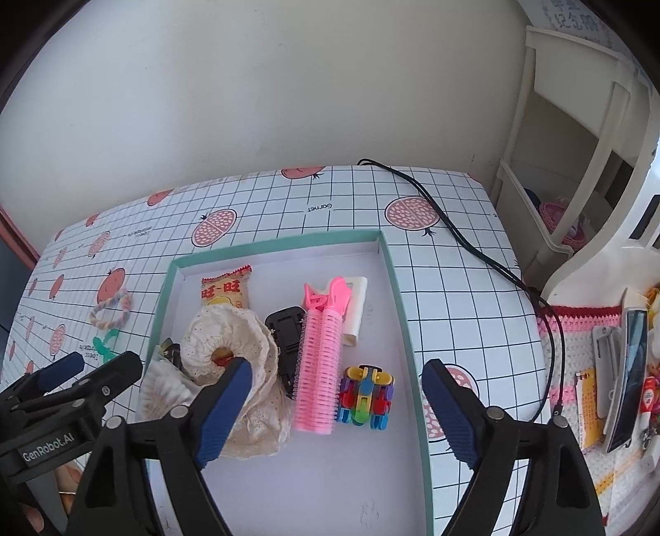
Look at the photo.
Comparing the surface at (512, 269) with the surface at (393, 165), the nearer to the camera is the surface at (512, 269).
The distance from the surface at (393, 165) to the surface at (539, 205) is 26.0cm.
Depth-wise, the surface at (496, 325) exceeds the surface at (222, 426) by 11.9cm.
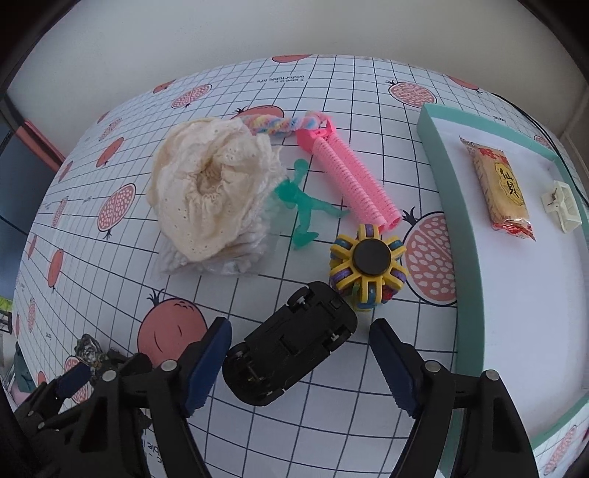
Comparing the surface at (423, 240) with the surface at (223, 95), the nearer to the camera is the surface at (423, 240).
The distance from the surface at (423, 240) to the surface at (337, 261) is 6.6cm.
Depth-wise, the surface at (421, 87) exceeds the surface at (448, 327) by 8.3cm.
